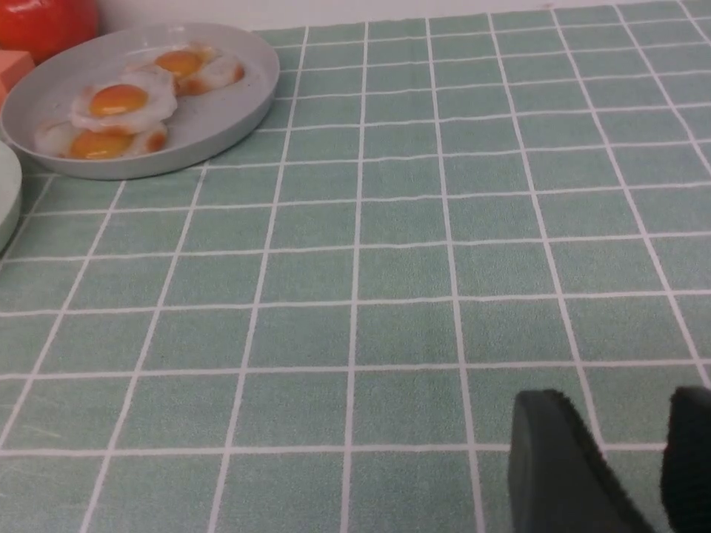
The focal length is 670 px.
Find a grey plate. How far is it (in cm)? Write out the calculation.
Position in the image: (215, 117)
Endpoints: (1, 125), (278, 80)
Span in the image = sqrt((278 - 1)^2 + (125 - 80)^2) = 281 px
Real span ≈ 18.5 cm
Distance = focal length * real span / span in the image = 670 * 18.5 / 281 = 44.1 cm
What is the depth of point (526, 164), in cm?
39.0
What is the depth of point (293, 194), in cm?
39.3
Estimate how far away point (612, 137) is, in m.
0.400
